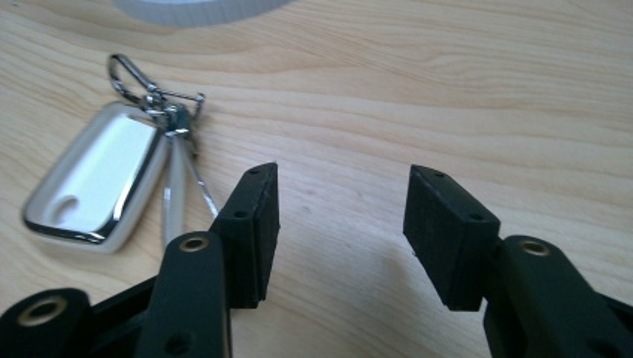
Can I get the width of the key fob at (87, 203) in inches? 2.4
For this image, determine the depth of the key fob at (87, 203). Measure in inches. 4.9
